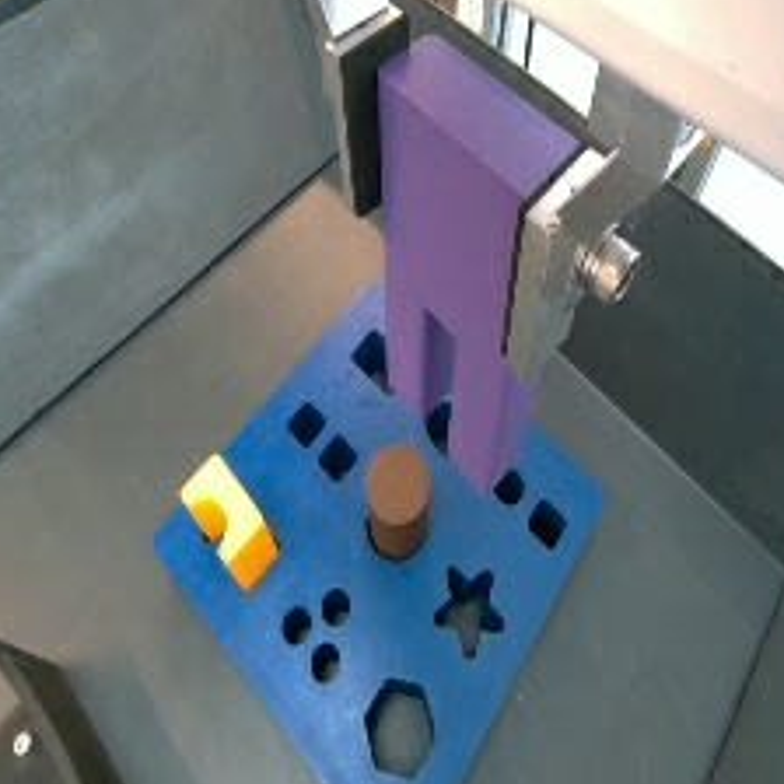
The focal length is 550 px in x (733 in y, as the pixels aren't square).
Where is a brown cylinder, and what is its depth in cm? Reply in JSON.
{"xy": [397, 488], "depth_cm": 33.8}
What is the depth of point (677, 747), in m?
0.374
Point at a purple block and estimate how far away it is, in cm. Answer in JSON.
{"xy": [460, 155], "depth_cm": 12.2}
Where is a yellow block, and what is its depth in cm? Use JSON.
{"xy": [215, 495], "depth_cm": 33.2}
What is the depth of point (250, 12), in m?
0.533
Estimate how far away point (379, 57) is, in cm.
13.3
